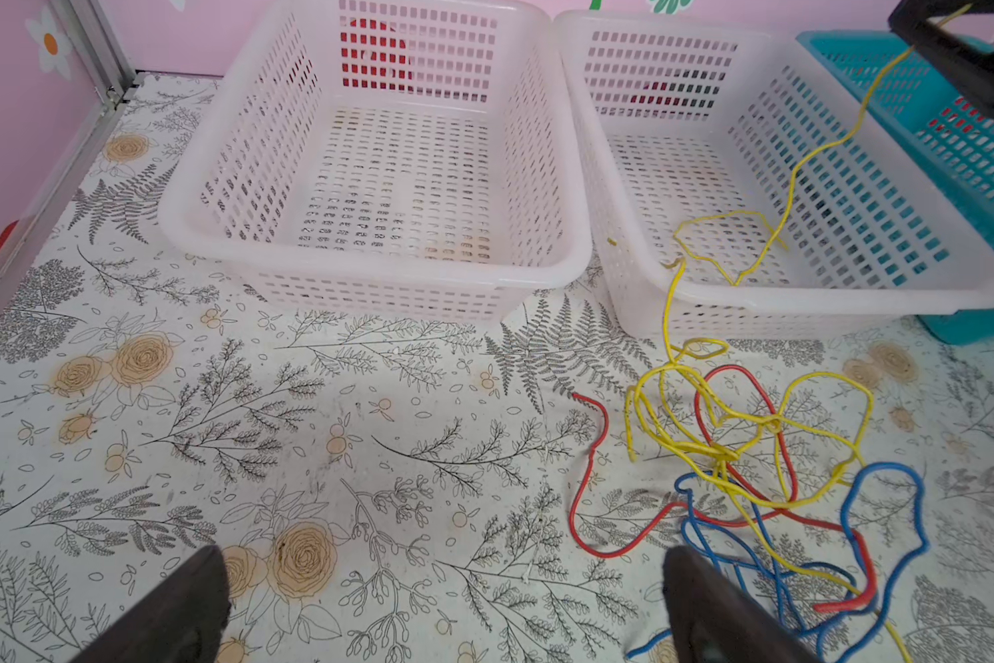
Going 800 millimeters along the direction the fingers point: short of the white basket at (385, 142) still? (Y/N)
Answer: N.
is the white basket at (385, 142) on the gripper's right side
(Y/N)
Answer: N.
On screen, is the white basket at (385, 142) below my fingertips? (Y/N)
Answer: N.
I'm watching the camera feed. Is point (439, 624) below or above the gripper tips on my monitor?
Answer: Below.
